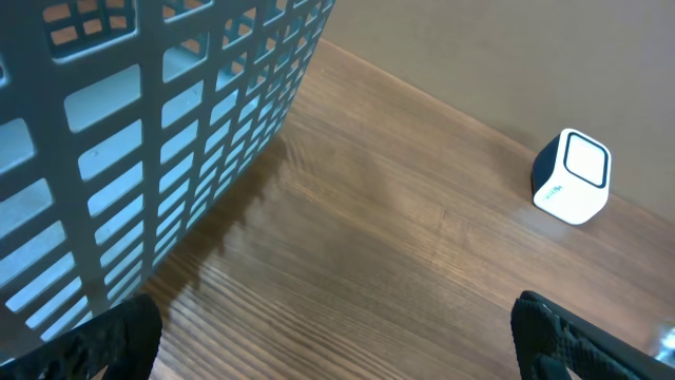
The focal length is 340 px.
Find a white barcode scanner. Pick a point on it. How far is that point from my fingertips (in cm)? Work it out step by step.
Where the fingertips would meet: at (335, 311), depth ~ 9.5 cm
White barcode scanner: at (572, 175), depth ~ 49.2 cm
Ahead = object depth - fingertip depth = 49.2 - 9.5 = 39.7 cm
Right of the fingertips ~ 33.9 cm
Down from the fingertips ~ -5.5 cm
Total distance = sqrt(ahead**2 + right**2 + down**2) = sqrt(39.7**2 + 33.9**2 + (-5.5)**2) = 52.5 cm
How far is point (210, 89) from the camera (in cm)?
15.7
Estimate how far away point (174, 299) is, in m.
0.270
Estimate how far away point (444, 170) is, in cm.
50.5
